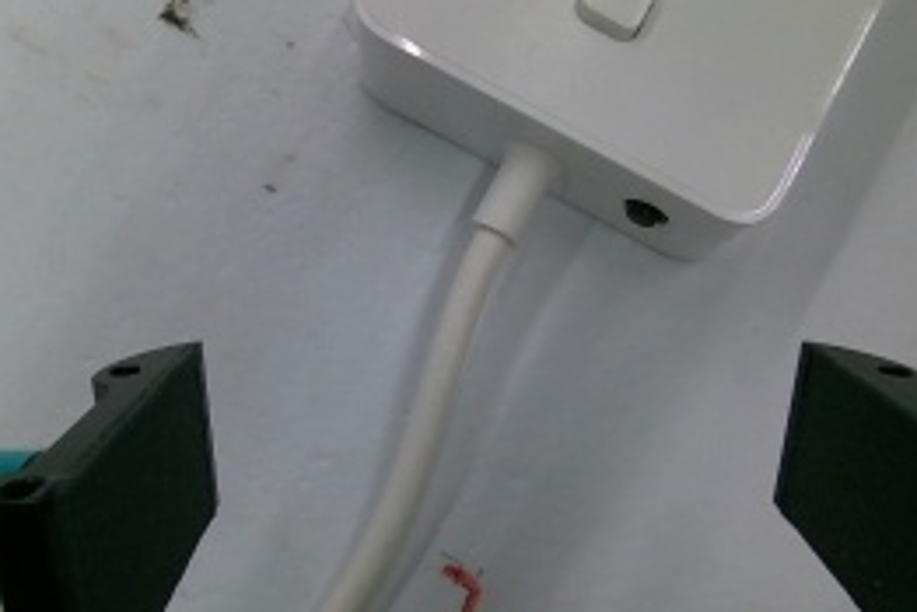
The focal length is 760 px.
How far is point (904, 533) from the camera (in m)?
0.083
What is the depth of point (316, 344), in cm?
16.1
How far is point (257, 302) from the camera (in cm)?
16.1
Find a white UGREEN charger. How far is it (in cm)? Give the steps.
Location: (649, 64)
Opposite edges: (390, 108), (827, 108)
Span in the image = 827 - 390 = 437 px
True span ~ 8.4 cm
Depth = focal length * true span / span in the image = 760 * 8.4 / 437 = 14.6 cm
